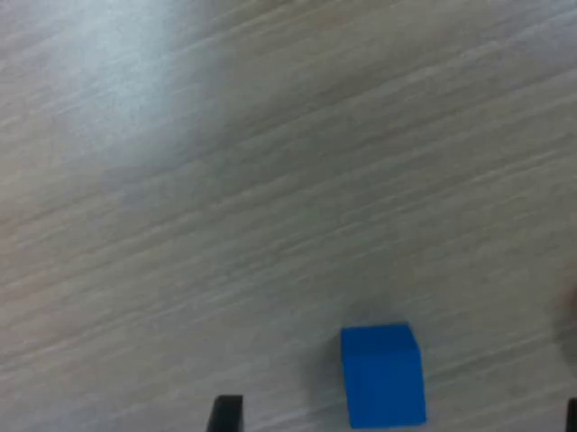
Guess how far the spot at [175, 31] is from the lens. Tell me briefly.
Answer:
From where the picture was taken, the spot at [175, 31] is about 19.1 centimetres away.
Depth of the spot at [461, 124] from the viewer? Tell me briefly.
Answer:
The camera sees the spot at [461, 124] at a depth of 19.2 centimetres.
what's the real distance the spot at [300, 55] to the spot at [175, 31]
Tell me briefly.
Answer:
The distance of the spot at [300, 55] from the spot at [175, 31] is about 4.4 centimetres.
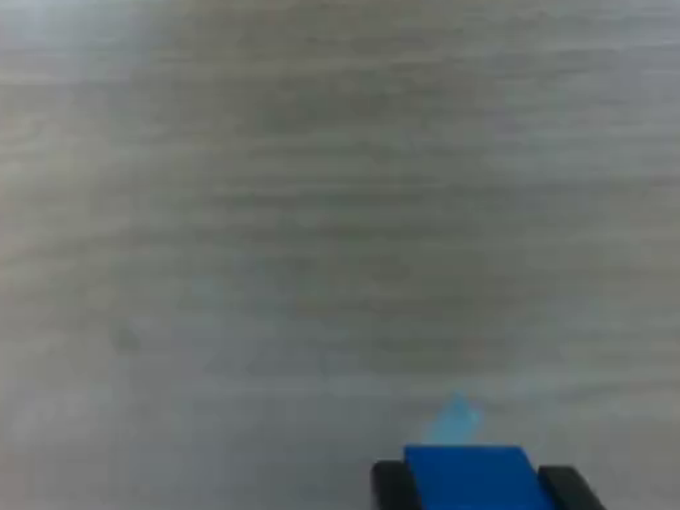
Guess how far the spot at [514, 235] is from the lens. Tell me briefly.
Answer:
From where the picture was taken, the spot at [514, 235] is about 19.7 centimetres away.
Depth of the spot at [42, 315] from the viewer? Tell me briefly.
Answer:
The camera sees the spot at [42, 315] at a depth of 20.3 centimetres.
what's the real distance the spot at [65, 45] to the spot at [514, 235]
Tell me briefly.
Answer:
The distance of the spot at [65, 45] from the spot at [514, 235] is about 11.6 centimetres.
